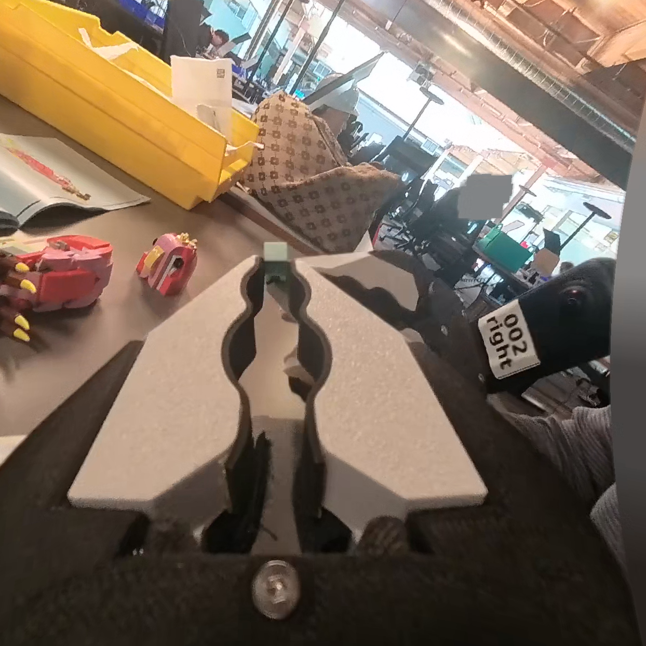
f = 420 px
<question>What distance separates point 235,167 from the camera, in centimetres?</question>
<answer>58</answer>
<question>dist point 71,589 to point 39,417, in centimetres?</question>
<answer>16</answer>
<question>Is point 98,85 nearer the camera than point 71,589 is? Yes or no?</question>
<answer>no</answer>
